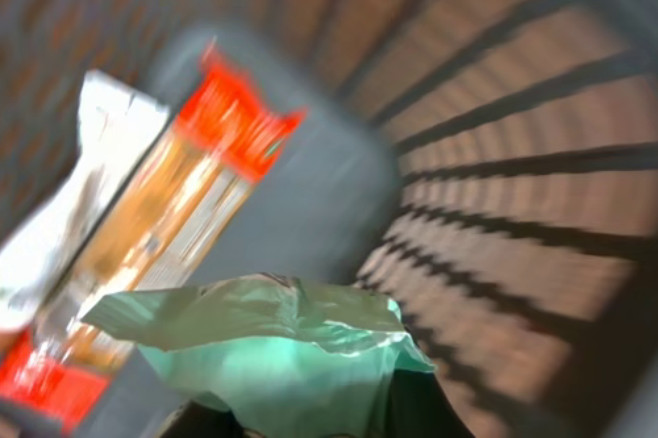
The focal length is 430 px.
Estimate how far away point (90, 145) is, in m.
0.304
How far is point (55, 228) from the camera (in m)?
0.298
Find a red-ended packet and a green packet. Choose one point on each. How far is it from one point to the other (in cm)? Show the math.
Red-ended packet: at (225, 124), depth: about 32.0 cm
Green packet: at (282, 350), depth: about 6.6 cm
Offset in the image plane: about 10.0 cm
Depth offset = 32.0 - 6.6 = 25.4 cm
Distance = sqrt(offset in the image plane^2 + depth offset^2) = sqrt(10.0^2 + 25.4^2) = 27.3 cm
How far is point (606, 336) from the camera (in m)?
0.131
